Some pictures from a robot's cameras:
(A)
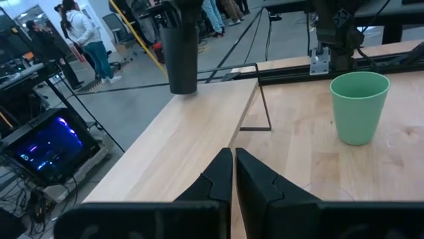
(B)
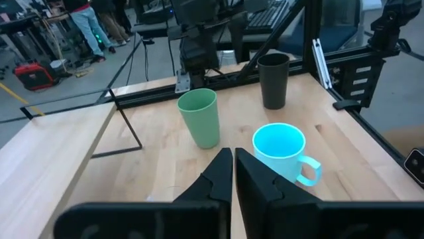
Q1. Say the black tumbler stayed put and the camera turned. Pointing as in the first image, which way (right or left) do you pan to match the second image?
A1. left

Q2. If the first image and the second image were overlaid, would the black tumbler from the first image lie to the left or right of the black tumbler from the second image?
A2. left

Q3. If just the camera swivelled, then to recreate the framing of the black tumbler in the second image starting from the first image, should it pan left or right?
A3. left

